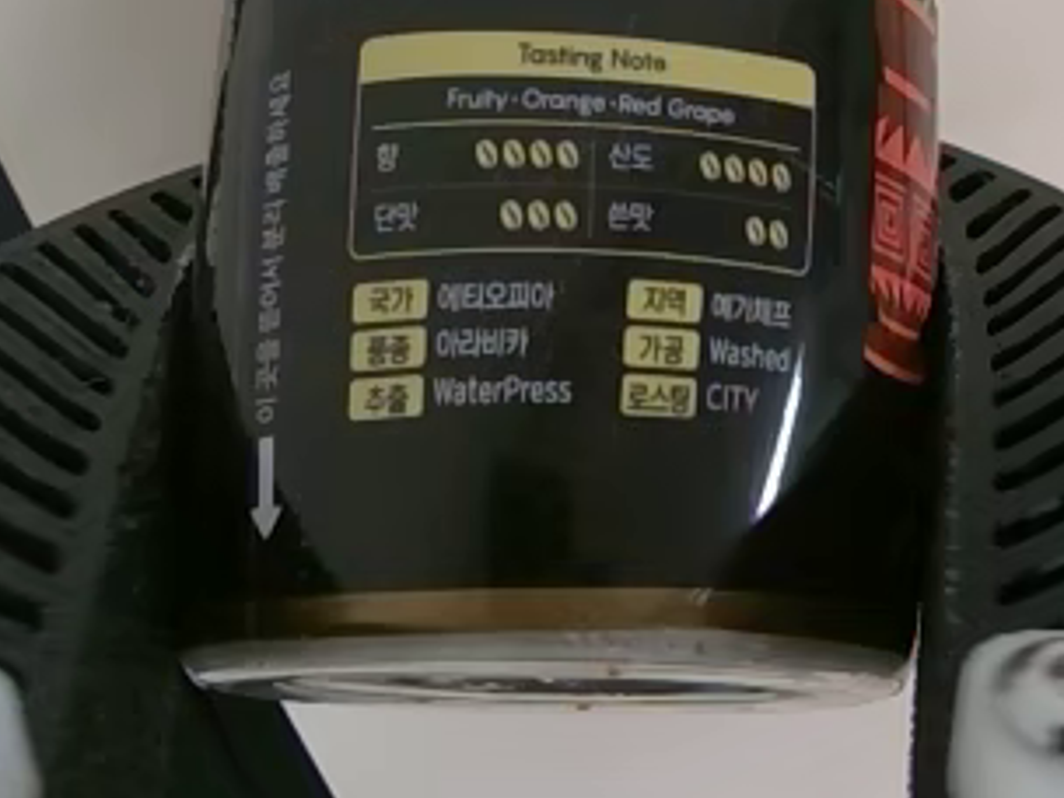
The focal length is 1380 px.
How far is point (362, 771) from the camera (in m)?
0.173
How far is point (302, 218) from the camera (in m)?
0.092
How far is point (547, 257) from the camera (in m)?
0.088
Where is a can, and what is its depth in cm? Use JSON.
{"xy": [568, 253], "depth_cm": 8.9}
